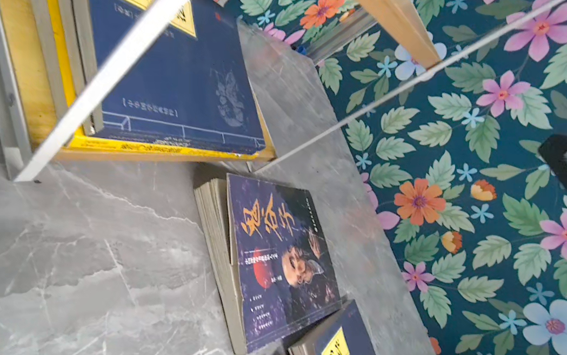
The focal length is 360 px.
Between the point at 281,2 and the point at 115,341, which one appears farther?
the point at 281,2

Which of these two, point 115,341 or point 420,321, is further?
point 420,321

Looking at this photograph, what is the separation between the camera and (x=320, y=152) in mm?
676

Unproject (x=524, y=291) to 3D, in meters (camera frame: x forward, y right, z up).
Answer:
(0.763, 0.410, -0.193)

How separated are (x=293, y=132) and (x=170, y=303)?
389mm

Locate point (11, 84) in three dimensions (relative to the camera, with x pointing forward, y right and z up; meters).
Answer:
(0.186, -0.160, 0.053)

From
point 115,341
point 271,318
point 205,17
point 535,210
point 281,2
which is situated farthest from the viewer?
point 535,210

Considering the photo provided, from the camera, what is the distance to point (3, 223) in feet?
0.599

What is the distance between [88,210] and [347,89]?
731mm

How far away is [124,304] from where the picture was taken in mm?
233

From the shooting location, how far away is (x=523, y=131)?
75.6 cm

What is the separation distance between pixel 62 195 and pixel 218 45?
7.18 inches

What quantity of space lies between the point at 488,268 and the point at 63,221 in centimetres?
77.7

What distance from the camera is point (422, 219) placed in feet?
2.721

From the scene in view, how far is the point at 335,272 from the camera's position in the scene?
539mm

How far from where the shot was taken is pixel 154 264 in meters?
0.269

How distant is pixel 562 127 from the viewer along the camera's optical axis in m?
0.734

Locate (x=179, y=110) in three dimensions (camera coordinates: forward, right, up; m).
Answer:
(0.255, -0.076, 0.045)

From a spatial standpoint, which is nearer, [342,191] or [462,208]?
[342,191]

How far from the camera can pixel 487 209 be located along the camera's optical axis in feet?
2.565

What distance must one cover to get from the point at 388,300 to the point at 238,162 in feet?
1.261

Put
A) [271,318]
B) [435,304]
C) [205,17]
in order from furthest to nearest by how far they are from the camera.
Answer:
[435,304] > [271,318] > [205,17]

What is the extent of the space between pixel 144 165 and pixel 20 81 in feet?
0.408
